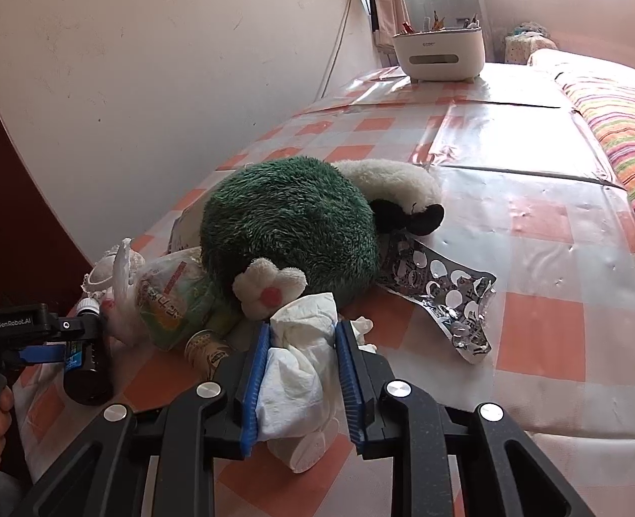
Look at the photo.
The z-distance from the camera to the spot at (x=103, y=207) is 491 mm.
The bench seen at (x=551, y=344) sits deeper in the scene than the crumpled white tissue seen at (x=299, y=369), by 30 mm.
The medicine bottle seen at (x=91, y=374) has a depth from the camera of 170 mm.
The green plush toy seen at (x=294, y=233) sits 142 mm from the camera.
The Euclidean distance from the spot at (x=534, y=130) to the medicine bottle seen at (x=91, y=374) measures 535 mm.
The spot at (x=74, y=153) lies at roughly 416 mm from the camera.
The spot at (x=154, y=41) appears at a camera distance of 478 mm.
The spot at (x=534, y=130) sits 308 mm from the camera.
